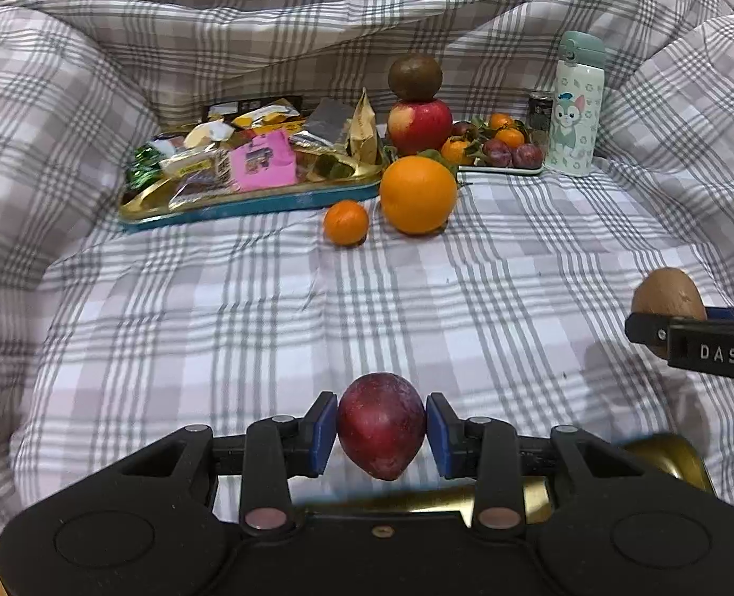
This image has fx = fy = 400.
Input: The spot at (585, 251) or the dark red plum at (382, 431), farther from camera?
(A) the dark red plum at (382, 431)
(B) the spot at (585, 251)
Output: B
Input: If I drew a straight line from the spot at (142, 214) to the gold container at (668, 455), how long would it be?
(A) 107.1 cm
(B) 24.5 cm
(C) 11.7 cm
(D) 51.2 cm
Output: D
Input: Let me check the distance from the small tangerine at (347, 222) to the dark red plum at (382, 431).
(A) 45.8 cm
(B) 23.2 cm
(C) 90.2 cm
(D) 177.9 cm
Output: B
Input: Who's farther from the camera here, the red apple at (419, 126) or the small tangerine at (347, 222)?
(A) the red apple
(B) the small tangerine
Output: A
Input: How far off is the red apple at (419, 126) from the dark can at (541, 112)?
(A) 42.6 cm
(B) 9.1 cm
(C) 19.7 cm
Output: C
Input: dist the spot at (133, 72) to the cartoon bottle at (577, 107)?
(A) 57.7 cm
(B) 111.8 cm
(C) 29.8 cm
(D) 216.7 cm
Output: A
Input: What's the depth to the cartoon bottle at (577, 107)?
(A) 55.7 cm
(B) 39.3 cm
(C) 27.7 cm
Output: B
